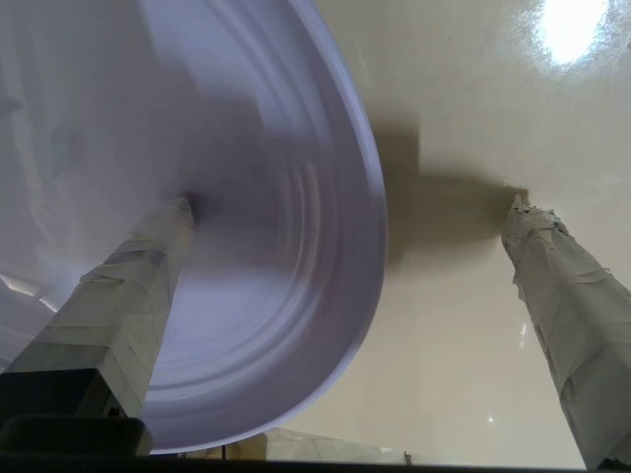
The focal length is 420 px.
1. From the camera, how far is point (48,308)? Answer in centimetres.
about 17.8 cm
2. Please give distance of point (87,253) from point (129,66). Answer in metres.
about 0.082 m
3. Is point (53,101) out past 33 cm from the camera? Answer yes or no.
no
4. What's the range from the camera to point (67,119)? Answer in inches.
about 6.0 in
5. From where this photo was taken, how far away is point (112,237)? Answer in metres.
about 0.176 m
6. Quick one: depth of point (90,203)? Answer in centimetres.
about 17.2 cm
